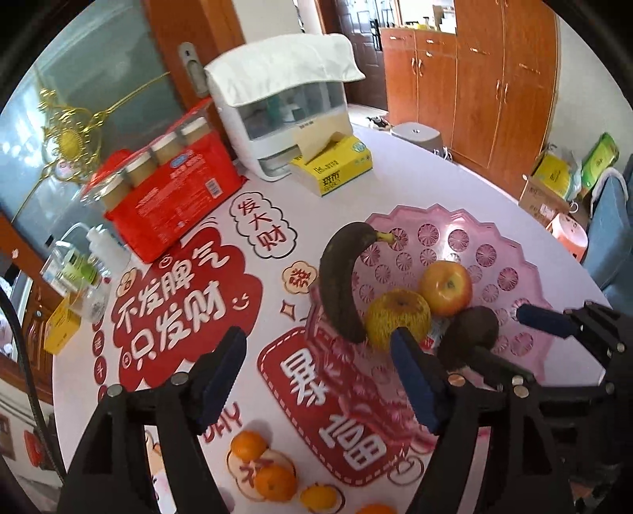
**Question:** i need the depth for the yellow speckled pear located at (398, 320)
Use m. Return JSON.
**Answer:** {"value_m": 0.214}

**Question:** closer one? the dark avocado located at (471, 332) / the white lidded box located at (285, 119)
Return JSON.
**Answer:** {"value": "dark avocado"}

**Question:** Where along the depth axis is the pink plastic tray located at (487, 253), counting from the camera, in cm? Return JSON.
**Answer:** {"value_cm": 25.5}

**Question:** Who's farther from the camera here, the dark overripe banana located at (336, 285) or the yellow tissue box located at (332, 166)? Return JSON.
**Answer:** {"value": "yellow tissue box"}

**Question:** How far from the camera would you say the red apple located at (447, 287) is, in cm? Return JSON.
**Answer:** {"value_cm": 23.4}

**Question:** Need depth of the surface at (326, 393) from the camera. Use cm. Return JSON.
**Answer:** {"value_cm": 24.8}

